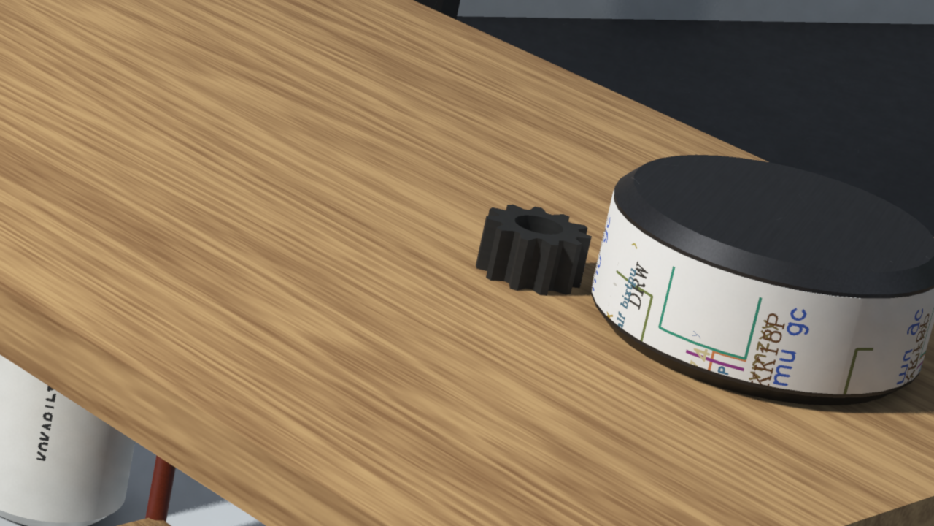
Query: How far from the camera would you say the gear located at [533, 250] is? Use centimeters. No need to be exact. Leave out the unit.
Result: 71
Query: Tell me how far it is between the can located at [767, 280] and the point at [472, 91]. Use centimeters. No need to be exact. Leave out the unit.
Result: 22
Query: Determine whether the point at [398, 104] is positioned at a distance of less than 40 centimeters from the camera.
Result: nope
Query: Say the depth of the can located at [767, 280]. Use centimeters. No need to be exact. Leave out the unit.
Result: 66
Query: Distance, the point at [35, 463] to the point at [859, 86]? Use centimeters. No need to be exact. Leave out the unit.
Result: 435
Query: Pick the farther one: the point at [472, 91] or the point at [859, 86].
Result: point at [859, 86]
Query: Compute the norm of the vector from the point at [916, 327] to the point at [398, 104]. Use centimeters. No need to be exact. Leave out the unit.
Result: 21
